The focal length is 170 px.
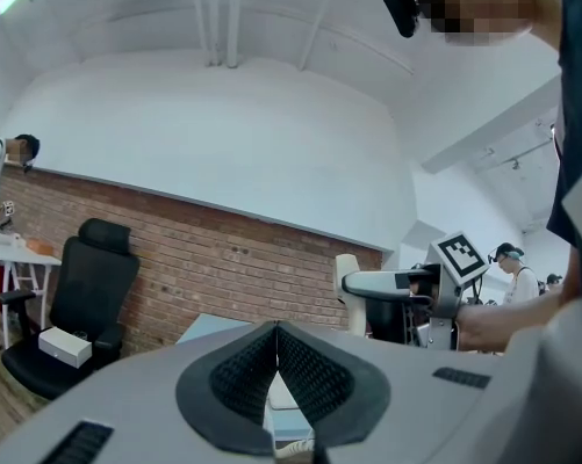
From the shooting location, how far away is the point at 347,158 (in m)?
1.319

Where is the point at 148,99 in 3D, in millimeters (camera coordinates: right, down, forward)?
(-1143, -1119, 966)

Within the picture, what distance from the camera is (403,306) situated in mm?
227

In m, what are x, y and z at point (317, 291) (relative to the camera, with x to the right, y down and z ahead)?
(0.191, 0.418, 1.191)

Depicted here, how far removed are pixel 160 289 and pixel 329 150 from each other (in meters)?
1.551

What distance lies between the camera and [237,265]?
42.53 inches

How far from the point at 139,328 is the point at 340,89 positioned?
2712 mm

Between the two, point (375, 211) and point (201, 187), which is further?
point (375, 211)

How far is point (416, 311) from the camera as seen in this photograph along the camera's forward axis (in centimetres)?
21.7

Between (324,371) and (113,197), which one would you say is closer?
(324,371)

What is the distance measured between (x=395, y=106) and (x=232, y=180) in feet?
6.588

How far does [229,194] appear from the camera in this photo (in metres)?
1.019

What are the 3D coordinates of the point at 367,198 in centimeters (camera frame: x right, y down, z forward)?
(58.5, -25.2, 128.7)

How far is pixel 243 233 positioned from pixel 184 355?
110.5 cm

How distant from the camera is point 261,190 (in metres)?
1.079

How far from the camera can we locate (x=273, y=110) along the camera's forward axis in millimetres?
1235

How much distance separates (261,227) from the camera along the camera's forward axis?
3.844ft

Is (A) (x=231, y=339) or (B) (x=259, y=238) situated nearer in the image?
(A) (x=231, y=339)

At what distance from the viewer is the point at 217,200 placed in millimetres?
993

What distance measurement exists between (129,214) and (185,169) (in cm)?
52.4

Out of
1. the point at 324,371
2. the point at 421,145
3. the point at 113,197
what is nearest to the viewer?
the point at 324,371

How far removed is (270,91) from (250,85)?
7.14 inches

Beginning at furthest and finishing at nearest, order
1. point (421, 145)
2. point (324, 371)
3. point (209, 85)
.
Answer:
point (421, 145) → point (209, 85) → point (324, 371)
